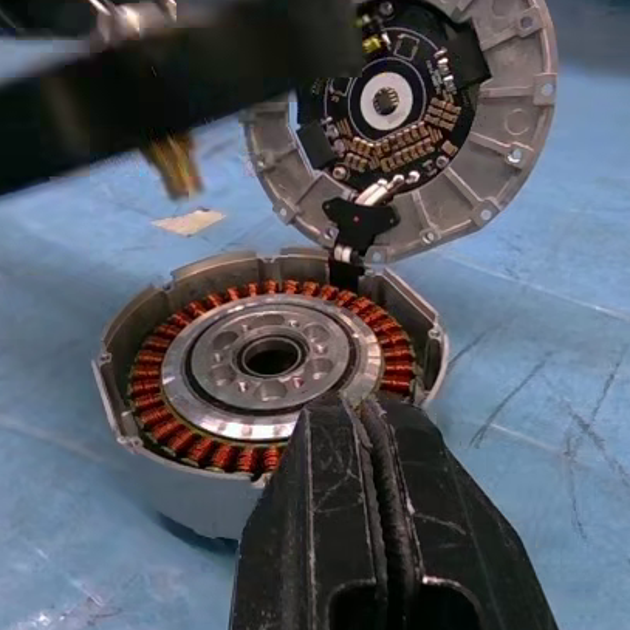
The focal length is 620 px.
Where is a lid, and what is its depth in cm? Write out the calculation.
Position in the image: (445, 116)
Edges: (245, 120), (550, 120)
Size in the image = 550 − 245 = 305 px
Real size ≈ 9.0 cm
Depth = focal length × real size ÷ size in the image = 620 × 9.0 ÷ 305 = 18.3 cm
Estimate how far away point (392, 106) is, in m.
0.18
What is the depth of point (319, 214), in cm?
19.5
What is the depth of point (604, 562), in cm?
14.4
